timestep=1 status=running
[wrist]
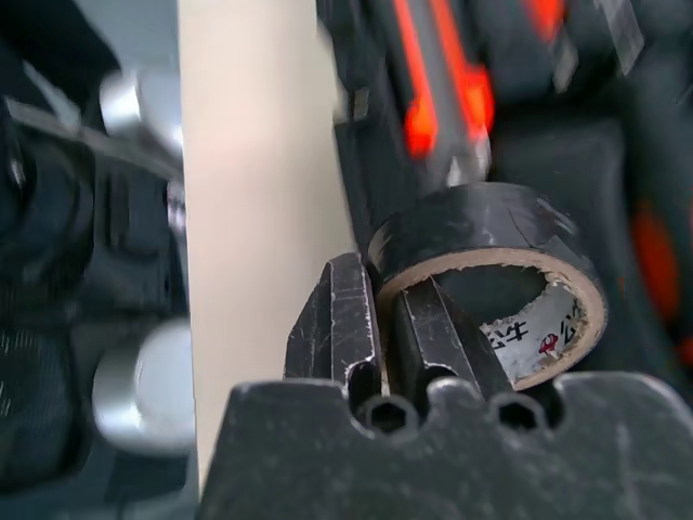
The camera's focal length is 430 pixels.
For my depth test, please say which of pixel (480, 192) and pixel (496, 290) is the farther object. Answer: pixel (496, 290)
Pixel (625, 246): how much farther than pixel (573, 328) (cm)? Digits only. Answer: 2.8
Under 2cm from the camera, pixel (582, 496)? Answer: No.
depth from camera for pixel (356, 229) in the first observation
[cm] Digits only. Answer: 13.4
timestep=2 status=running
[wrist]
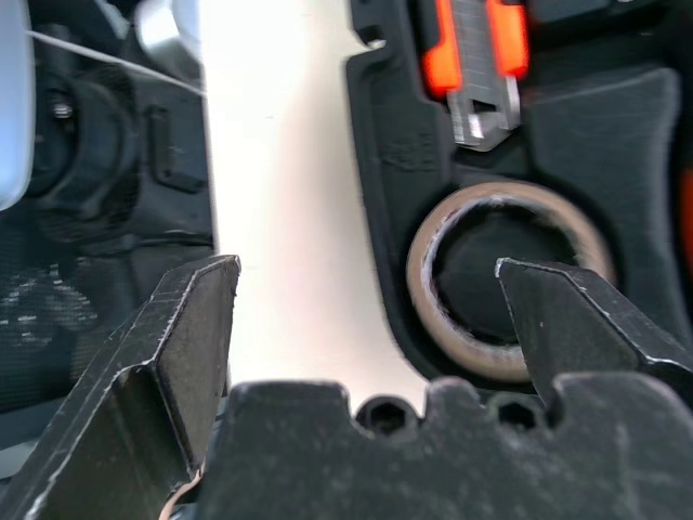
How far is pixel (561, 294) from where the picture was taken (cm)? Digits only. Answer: 7.9
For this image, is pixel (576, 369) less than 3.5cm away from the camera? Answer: No.
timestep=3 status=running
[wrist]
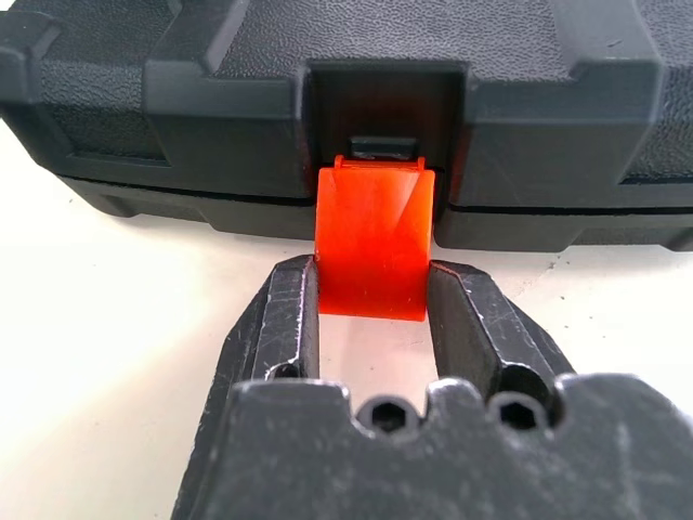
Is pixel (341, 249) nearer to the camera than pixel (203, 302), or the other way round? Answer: pixel (341, 249)
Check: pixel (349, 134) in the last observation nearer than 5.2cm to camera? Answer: No.
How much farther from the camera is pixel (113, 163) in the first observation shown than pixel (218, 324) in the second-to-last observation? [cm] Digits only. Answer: 23.5
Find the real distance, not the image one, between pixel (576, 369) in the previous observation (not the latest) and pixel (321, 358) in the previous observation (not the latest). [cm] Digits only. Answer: 9.8
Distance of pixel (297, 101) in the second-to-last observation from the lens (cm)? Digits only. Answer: 17.3
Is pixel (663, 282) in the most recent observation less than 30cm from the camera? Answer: Yes.
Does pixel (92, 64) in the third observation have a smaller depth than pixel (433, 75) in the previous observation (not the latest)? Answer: Yes.
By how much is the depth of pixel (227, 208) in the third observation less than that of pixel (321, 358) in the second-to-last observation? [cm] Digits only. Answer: 3.7
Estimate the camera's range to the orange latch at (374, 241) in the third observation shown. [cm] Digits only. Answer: 10.2
